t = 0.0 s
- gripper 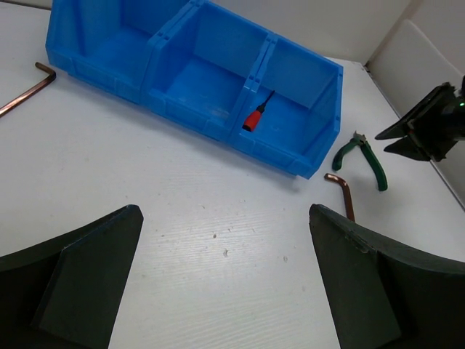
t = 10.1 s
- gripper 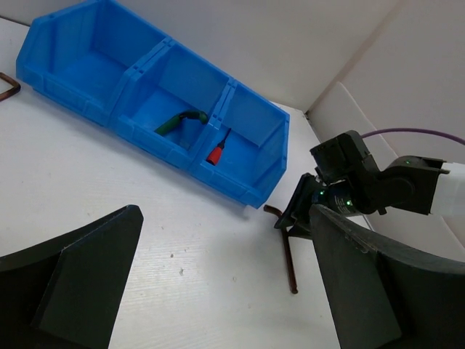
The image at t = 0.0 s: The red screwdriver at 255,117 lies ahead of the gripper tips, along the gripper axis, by 33.9 cm.
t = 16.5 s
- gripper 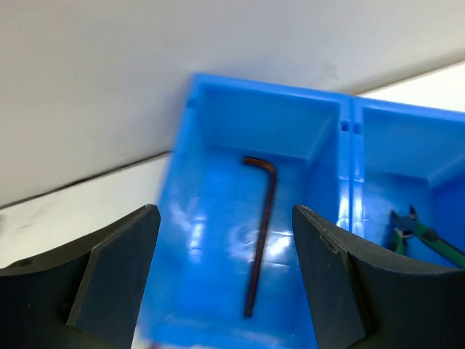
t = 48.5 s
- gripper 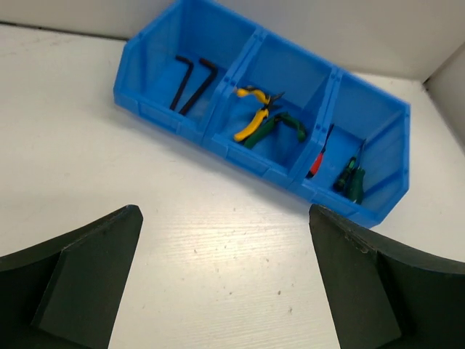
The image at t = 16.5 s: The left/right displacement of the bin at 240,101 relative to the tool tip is 1.2 cm right.
